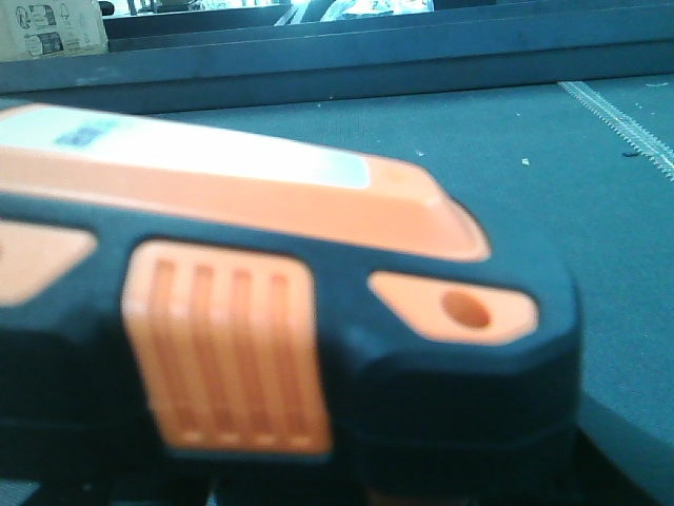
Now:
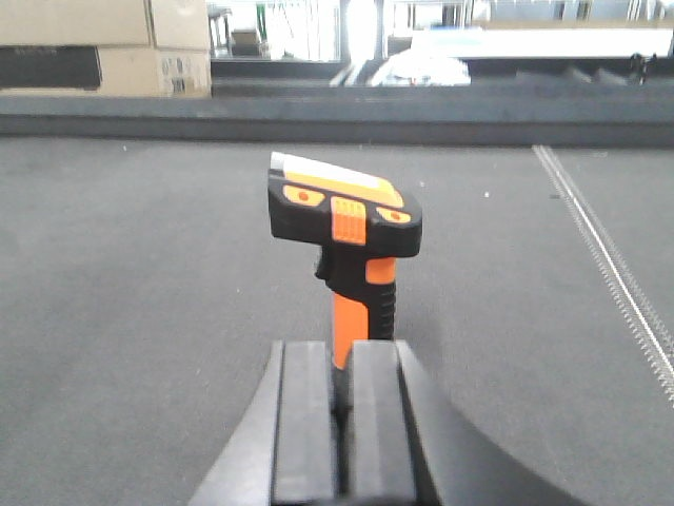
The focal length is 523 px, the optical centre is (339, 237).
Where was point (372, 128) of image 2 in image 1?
[332, 77]
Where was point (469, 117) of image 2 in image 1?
[469, 49]
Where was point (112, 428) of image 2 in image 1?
out of view
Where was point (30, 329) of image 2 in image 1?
out of view
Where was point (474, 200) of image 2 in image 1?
[510, 173]
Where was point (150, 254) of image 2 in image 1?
out of view
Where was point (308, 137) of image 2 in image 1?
[242, 100]
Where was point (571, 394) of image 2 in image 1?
out of view
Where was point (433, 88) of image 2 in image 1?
[408, 15]
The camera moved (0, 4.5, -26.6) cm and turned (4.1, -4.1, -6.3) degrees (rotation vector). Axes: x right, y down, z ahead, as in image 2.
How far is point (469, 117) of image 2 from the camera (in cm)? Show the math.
Match in image 1: (469, 49)
Lens distortion: small
With the camera's turn undone = (469, 49) rotated by (-4.1, 4.1, 6.3) degrees = (524, 104)
Disparity in x = 524 - 469 = 55 px
Pixels from centre = 524 - 339 = 185 px
Depth = (focal length × move right - pixels from centre × move ahead) / disparity = (523 × 0 - 185 × (-26.6)) / 55 = (0 - (-4921)) / 55 = 4921 / 55 = 89.5 cm
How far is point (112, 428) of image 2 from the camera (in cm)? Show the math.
Match in image 1: out of view, so can't triangulate
Depth ≈ 38.2 cm
